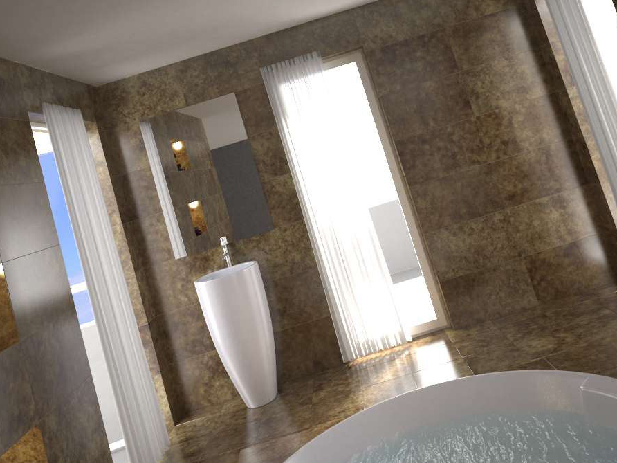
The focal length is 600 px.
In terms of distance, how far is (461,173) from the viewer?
14.7 feet

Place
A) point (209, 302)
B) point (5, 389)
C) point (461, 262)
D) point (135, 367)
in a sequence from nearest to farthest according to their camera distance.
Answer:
point (5, 389)
point (135, 367)
point (209, 302)
point (461, 262)

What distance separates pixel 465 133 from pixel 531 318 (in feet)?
4.41

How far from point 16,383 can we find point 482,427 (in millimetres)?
2072

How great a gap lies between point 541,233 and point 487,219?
0.39 m

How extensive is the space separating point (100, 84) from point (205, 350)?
2.14 metres

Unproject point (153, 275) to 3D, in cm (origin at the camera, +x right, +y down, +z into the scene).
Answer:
(-116, 31, 465)

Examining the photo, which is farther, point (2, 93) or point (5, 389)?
point (2, 93)

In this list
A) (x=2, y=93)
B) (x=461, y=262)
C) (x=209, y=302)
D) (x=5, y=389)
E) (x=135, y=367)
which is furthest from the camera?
(x=461, y=262)

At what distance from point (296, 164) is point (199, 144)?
0.75m

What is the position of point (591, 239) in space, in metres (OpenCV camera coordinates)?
(2.06, 0.05, 4.50)

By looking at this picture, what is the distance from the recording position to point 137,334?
13.5ft

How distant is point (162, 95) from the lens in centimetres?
449

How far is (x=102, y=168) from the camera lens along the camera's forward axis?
437 centimetres

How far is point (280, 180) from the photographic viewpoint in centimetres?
453

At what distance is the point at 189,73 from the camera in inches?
176

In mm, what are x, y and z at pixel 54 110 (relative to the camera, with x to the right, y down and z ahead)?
(-1555, -726, 3581)

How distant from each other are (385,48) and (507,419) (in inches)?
103

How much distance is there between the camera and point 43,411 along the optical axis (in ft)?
9.70

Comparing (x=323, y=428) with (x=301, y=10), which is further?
(x=301, y=10)

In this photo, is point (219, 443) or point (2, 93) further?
point (219, 443)

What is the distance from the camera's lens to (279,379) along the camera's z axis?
4.70 metres

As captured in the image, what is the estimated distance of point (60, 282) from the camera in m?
3.34
